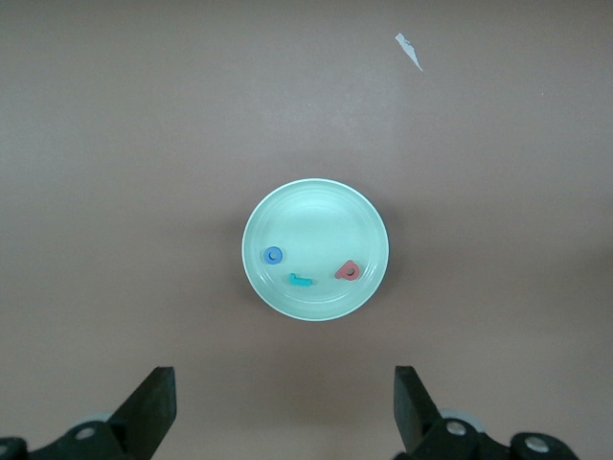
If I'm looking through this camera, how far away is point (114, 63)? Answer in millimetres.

about 483 millimetres

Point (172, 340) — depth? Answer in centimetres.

about 56.0 centimetres

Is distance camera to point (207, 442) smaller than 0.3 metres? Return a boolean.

false

